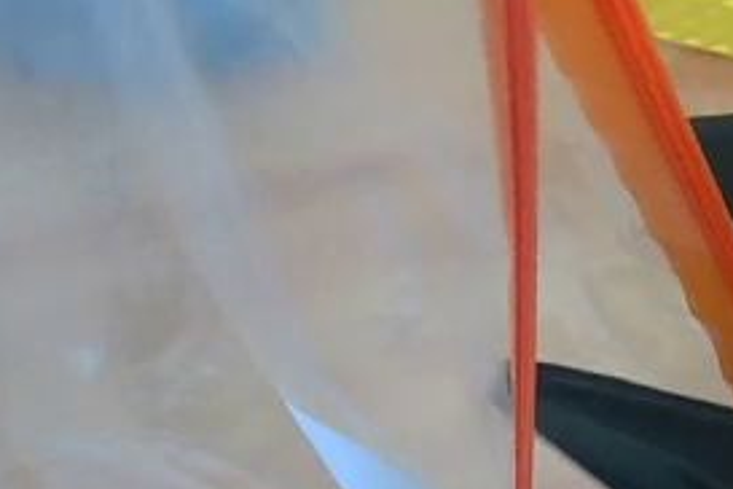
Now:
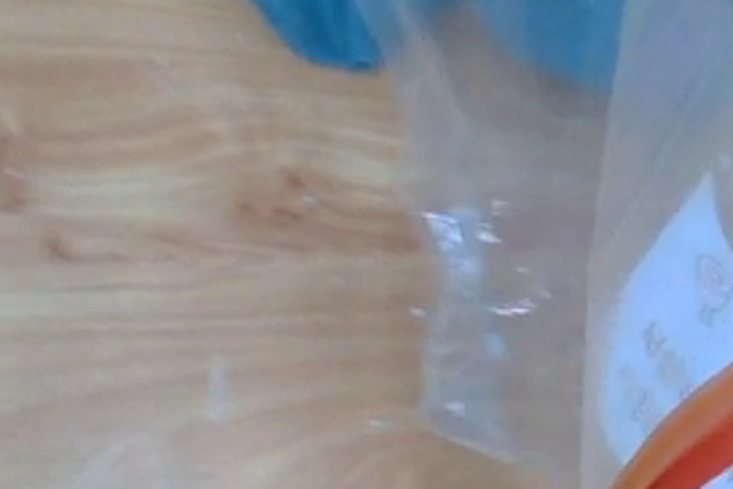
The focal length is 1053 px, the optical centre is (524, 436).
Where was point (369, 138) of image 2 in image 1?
out of view
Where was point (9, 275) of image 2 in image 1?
out of view
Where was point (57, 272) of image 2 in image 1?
out of view
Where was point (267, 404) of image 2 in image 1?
out of view
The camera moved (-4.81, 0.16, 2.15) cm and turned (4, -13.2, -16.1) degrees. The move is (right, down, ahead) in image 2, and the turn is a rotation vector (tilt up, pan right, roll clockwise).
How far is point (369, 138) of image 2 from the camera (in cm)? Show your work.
Match in image 1: out of view, so can't triangulate
Estimated depth ≈ 35.0 cm
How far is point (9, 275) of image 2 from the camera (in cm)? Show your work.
Match in image 1: out of view, so can't triangulate
Estimated depth ≈ 33.0 cm
